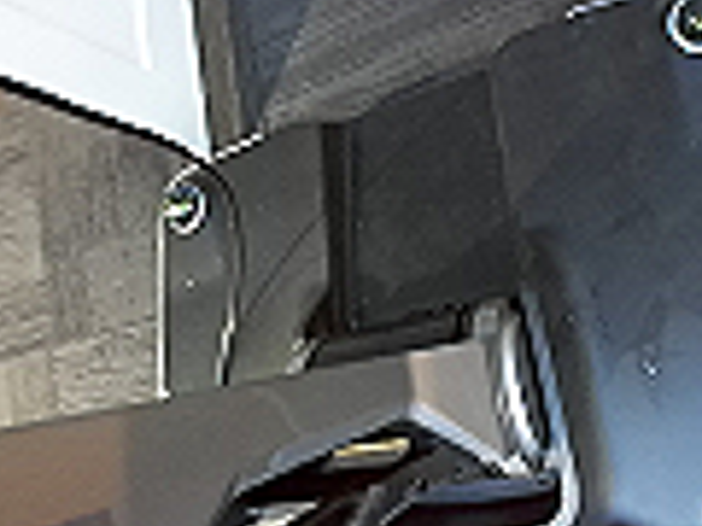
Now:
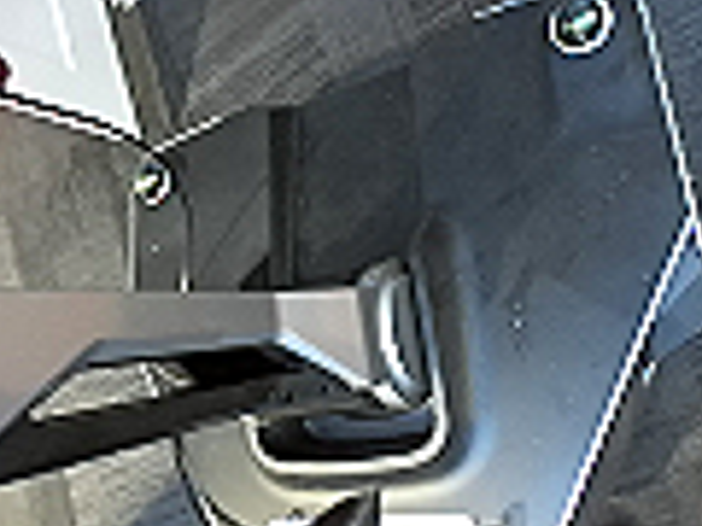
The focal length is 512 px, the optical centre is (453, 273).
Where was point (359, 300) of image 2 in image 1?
[487, 355]
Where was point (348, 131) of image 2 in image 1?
[412, 146]
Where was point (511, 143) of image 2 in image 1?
[627, 157]
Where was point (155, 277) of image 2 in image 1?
[190, 316]
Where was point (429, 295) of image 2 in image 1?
[547, 337]
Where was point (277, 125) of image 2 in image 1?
[329, 141]
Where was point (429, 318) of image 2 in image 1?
[550, 366]
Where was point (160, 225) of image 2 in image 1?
[195, 256]
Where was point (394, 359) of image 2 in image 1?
[523, 423]
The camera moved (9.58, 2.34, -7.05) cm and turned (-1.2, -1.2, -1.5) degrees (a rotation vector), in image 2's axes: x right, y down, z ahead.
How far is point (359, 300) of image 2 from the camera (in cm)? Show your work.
Same point in image 1: (487, 355)
Lens distortion: small
With the camera's turn undone = (487, 355) rotated by (1.2, 1.2, 1.5) degrees = (496, 345)
Shift in x = 496 - 359 = 137 px
Pixels from centre = 496 - 453 = 43 px
Depth = (focal length * move right - pixels from centre * move ahead) / shift = (512 * 9.58 - 43 * (-7.05)) / 137 = (4904.96 - (-303.15)) / 137 = 5208.11 / 137 = 38.0 cm
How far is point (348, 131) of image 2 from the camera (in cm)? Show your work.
Same point in image 1: (412, 146)
Lens distortion: small
With the camera's turn undone = (412, 146) rotated by (1.2, 1.2, 1.5) degrees = (426, 134)
Shift in x = 426 - 348 = 78 px
Pixels from centre = 426 - 453 = -27 px
Depth = (focal length * move right - pixels from centre * move ahead) / shift = (512 * 9.58 - (-27) * (-7.05)) / 78 = (4904.96 - 190.35) / 78 = 4714.61 / 78 = 60.4 cm
